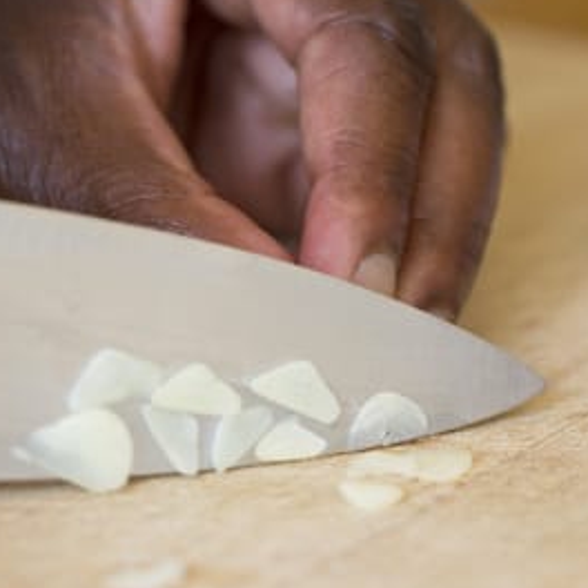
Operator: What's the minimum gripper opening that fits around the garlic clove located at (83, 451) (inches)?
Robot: 0.5 inches.
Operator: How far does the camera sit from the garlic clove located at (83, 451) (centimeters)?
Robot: 39.3 centimeters.
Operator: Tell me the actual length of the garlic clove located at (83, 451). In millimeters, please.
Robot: 18 millimeters.
